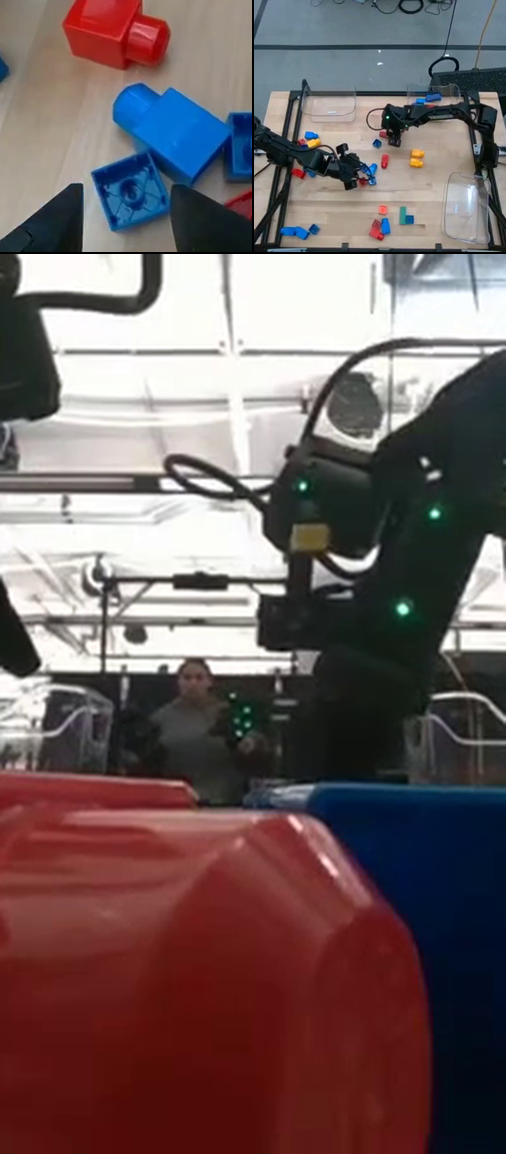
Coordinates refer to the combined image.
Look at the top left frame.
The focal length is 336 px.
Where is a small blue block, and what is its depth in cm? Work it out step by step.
Location: (127, 189)
Endpoints: (120, 160), (143, 223)
Size in pixels = √((143 − 120)² + (223 − 160)²) = 67 px
True size ≈ 3.3 cm
Distance = focal length × true size ÷ size in pixels = 336 × 3.3 ÷ 67 = 16.5 cm
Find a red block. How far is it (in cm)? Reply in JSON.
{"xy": [112, 28], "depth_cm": 18.7}
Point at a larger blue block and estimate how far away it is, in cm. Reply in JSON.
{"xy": [172, 133], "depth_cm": 16.2}
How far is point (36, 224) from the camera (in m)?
0.077
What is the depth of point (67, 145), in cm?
20.2
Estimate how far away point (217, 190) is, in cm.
18.0
